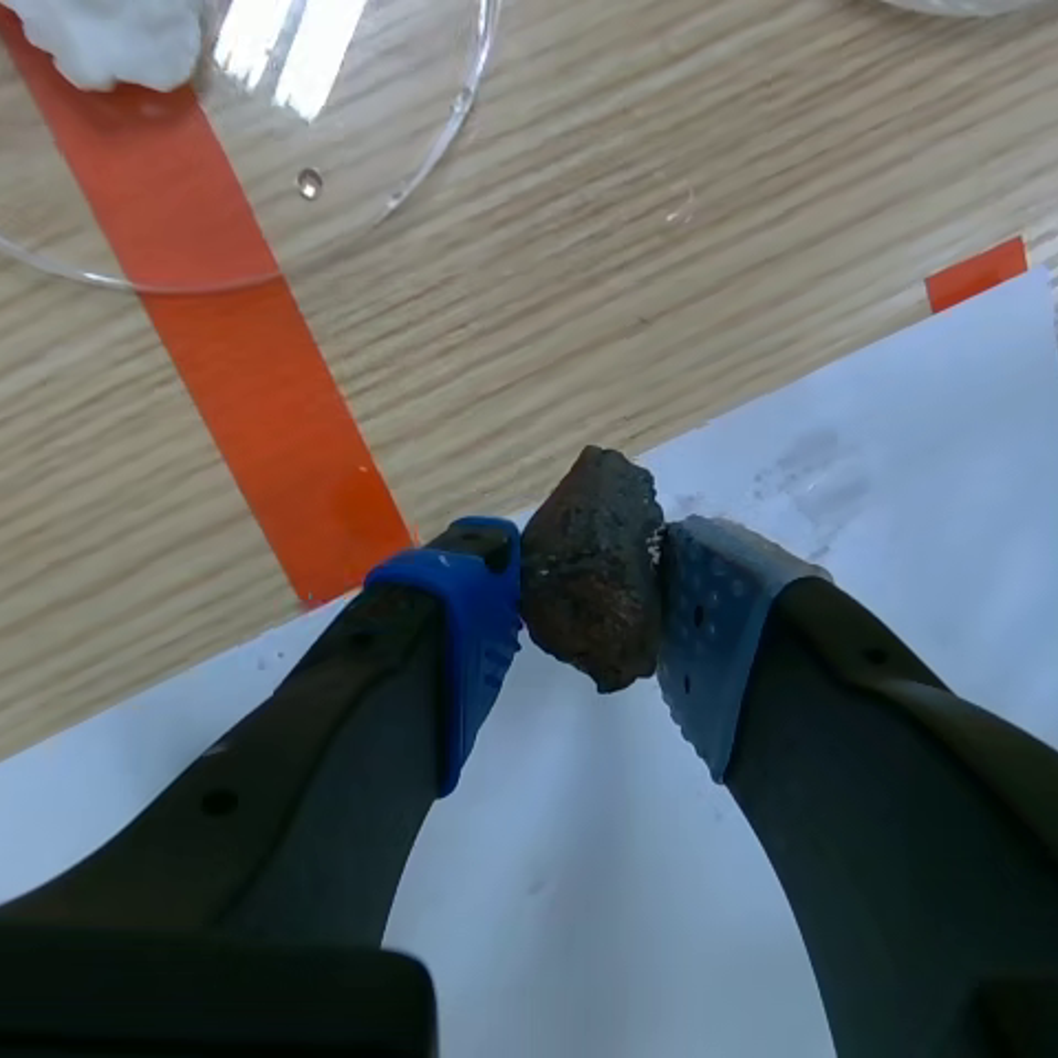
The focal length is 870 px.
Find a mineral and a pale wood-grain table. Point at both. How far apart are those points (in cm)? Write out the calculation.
Mineral: pixel (591, 554), depth ≈ 12.6 cm
Pale wood-grain table: pixel (704, 201), depth ≈ 13.6 cm
Difference across the image ≈ 5.8 cm
Depth difference = 13.6 − 12.6 = 1.0 cm
Straight-line distance = √(difference across the image² + depth difference²) = √(5.8² + 1.0²) = 5.9 cm
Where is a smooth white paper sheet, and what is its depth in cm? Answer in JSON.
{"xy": [880, 463], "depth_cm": 14.9}
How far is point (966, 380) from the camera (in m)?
0.15
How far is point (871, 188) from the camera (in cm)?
14.0
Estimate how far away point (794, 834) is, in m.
0.11
